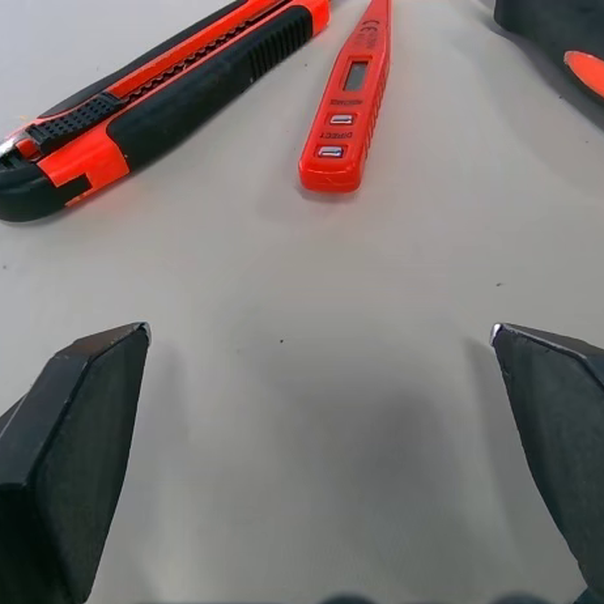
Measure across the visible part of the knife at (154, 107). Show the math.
Physical size ≈ 3.0 cm
Opposite edges: (129, 64), (176, 145)
Size in pixels = √((176 − 129)² + (145 − 64)²) = 94 px
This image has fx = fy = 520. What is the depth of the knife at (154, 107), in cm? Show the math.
Depth = focal length × physical size / size in pixels = 520 × 3.0 / 94 = 16.6 cm
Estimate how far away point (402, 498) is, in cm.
9.9
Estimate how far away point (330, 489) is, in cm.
10.1
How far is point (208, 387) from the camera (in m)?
0.12
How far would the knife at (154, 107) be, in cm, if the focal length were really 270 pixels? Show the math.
Depth = focal length × physical size / size in pixels = 270 × 3.0 / 94 = 8.6 cm
